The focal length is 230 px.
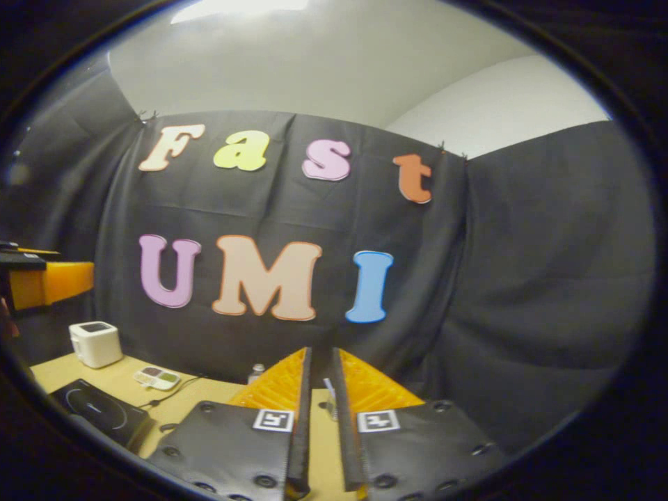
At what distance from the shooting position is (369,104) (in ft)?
6.98

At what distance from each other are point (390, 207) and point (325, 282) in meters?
0.44

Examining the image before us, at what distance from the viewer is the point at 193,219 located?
2.345 ft

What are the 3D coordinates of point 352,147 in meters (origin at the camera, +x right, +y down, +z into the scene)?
(0.087, -0.525, 0.914)

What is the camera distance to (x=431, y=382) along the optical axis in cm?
80.2

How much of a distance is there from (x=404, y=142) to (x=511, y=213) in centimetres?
63.8

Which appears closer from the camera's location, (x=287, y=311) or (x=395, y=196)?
(x=287, y=311)

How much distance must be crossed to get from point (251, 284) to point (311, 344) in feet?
1.09

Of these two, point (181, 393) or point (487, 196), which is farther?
point (487, 196)

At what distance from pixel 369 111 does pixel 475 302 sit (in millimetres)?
2674

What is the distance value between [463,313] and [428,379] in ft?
1.28

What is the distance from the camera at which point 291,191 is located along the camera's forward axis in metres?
0.81

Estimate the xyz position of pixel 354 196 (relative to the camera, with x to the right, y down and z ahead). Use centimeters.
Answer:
(8.2, -24.2, 86.8)

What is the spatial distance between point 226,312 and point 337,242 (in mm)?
498

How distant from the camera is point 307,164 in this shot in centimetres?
84.4

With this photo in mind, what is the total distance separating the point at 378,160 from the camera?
3.056ft

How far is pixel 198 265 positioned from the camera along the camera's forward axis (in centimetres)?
70.6

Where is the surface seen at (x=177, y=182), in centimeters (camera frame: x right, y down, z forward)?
(-62.4, -31.7, 70.7)

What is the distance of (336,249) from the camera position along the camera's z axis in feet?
2.70

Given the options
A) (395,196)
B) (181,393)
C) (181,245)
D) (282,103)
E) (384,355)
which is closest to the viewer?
(181,393)

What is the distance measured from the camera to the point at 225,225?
741 mm

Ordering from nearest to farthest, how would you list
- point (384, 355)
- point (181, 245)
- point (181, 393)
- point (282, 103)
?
point (181, 393), point (181, 245), point (384, 355), point (282, 103)
